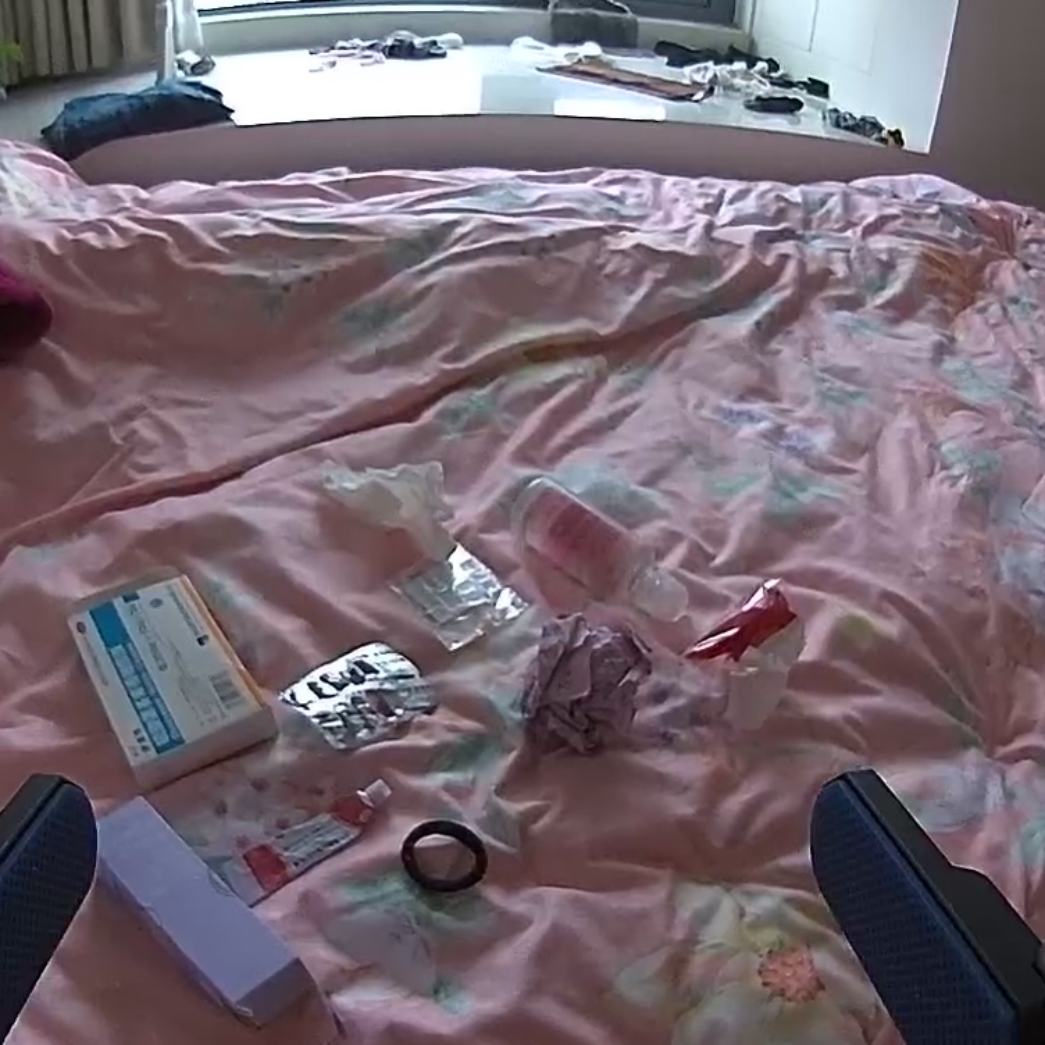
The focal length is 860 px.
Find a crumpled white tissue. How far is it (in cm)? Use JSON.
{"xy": [388, 496], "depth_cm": 51.3}
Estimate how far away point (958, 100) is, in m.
1.23
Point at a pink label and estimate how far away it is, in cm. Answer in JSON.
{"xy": [582, 541], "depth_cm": 48.1}
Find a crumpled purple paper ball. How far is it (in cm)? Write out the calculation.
Position in the image: (585, 680)
Endpoints: (564, 748), (606, 624)
Apparent size = √((606 - 564)² + (748 - 624)²) = 131 px
Real size ≈ 6.1 cm
Distance = focal length × real size / apparent size = 860 × 6.1 / 131 = 40.0 cm
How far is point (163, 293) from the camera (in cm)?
66.3
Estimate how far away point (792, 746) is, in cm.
39.4
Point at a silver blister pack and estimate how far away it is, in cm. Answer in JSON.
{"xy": [360, 698], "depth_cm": 40.9}
